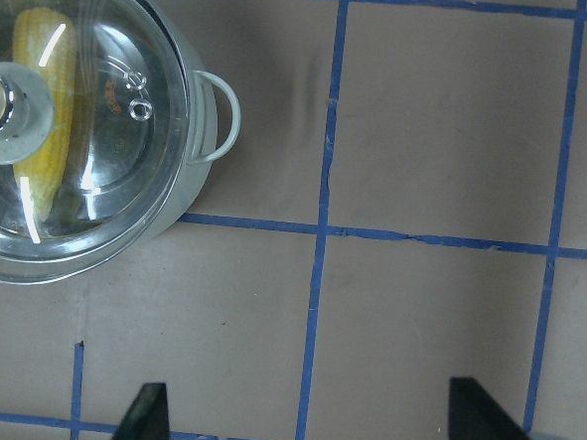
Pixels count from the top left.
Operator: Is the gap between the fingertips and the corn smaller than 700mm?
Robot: Yes.
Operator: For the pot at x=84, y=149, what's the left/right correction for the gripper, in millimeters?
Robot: Around 179mm left.
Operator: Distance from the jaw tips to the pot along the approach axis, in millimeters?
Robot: 260mm or so.
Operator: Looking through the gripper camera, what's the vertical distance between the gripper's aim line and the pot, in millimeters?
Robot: 101mm up.
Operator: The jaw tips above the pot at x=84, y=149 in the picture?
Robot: No.
